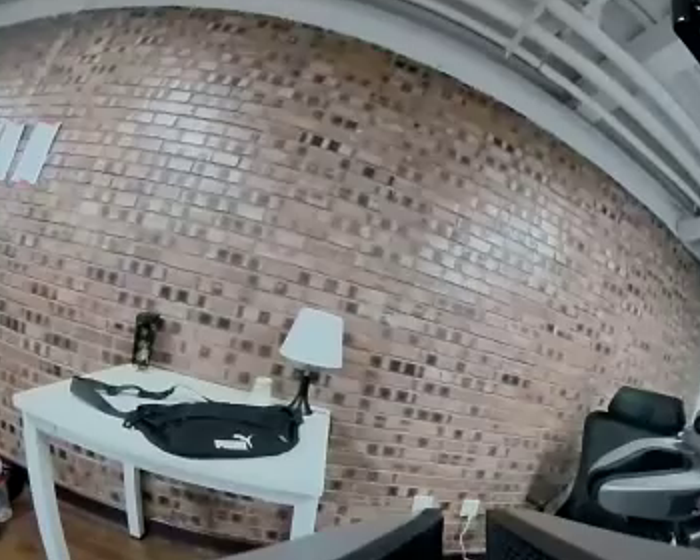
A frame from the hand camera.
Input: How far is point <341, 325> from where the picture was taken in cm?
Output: roughly 106.5 cm
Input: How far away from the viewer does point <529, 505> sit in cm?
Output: roughly 106.3 cm
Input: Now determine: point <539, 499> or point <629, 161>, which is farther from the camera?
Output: point <629, 161>
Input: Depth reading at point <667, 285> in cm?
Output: roughly 128.1 cm
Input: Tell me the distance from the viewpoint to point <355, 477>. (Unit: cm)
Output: roughly 109.9 cm
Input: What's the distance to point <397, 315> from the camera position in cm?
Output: roughly 120.3 cm
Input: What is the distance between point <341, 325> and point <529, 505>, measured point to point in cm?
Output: roughly 133.9 cm
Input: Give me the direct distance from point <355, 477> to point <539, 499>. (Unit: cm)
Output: roughly 100.9 cm
